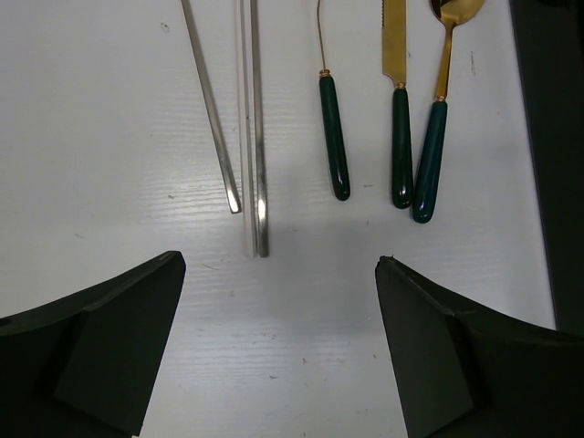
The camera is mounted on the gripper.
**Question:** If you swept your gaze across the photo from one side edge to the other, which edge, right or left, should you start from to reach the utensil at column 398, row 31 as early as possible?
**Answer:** Right

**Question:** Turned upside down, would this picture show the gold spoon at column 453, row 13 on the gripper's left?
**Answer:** Yes

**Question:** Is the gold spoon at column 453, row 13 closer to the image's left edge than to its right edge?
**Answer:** No

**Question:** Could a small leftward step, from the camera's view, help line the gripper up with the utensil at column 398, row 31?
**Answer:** No

